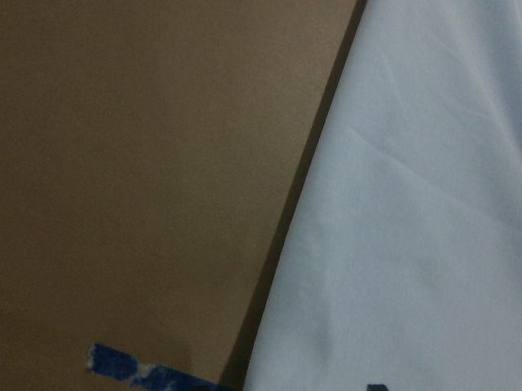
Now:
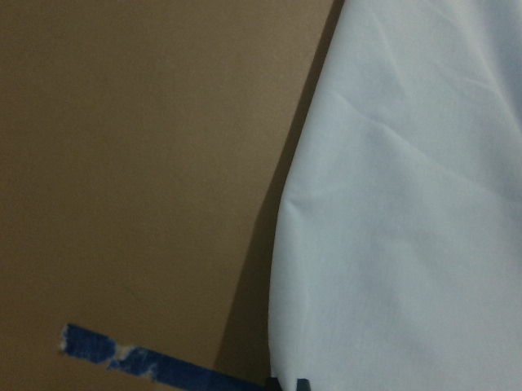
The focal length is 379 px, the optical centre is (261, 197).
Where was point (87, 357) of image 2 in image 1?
[112, 375]
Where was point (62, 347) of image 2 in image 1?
[89, 365]
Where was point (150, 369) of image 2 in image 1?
[169, 386]
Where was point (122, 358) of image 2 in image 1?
[144, 375]
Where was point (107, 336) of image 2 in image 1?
[130, 355]
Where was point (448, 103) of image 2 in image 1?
[451, 134]
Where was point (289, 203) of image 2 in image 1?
[302, 231]
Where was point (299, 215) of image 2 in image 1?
[310, 241]
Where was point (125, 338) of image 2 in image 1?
[146, 357]
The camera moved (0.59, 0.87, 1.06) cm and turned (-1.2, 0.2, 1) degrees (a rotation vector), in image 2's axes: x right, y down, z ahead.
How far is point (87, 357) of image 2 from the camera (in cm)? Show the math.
Same point in image 1: (112, 375)
Lens distortion: small
Without the rotation = (112, 375) rotated by (1.2, -0.2, -1) degrees = (115, 368)
Parallax in x = 115 - 87 = 28 px
Pixels from centre = 115 - 261 = -146 px
Depth = (focal length * move right - pixels from centre * move ahead) / parallax = (379 * 0.59 - (-146) * 1.06) / 28 = (223.61 - (-154.76)) / 28 = 378.37 / 28 = 13.5 cm
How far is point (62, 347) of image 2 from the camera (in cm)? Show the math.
Same point in image 1: (89, 365)
Lens distortion: small
Without the rotation = (89, 365) rotated by (1.2, -0.2, -1) degrees = (92, 359)
Parallax in x = 92 - 62 = 30 px
Pixels from centre = 92 - 261 = -169 px
Depth = (focal length * move right - pixels from centre * move ahead) / parallax = (379 * 0.59 - (-169) * 1.06) / 30 = (223.61 - (-179.14)) / 30 = 402.75 / 30 = 13.4 cm
